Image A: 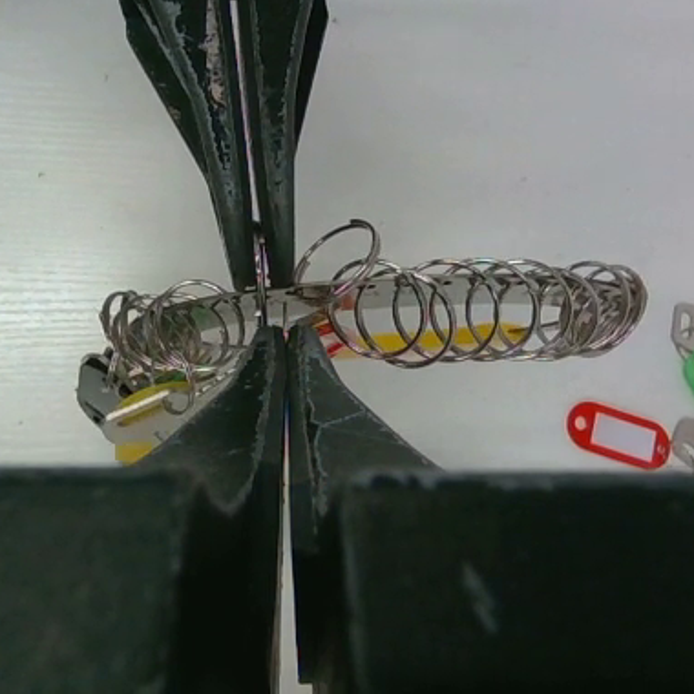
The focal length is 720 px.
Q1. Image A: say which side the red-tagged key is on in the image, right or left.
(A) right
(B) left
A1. A

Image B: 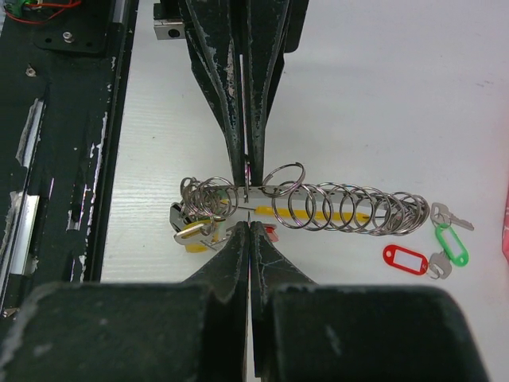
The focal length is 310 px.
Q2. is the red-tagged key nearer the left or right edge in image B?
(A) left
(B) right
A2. B

